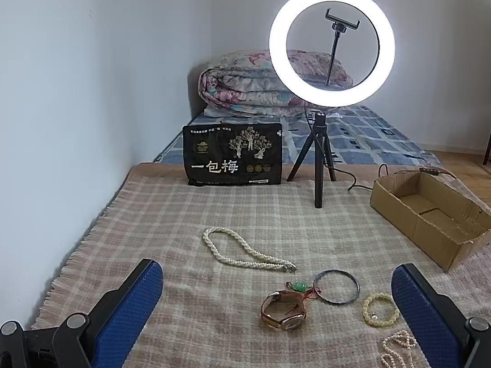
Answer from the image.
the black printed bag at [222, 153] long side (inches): 9.2
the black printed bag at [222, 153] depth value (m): 0.638
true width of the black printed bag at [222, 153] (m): 0.144
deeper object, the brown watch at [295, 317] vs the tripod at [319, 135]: tripod
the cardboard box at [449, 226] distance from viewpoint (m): 0.511
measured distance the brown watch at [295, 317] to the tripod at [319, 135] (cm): 39.6
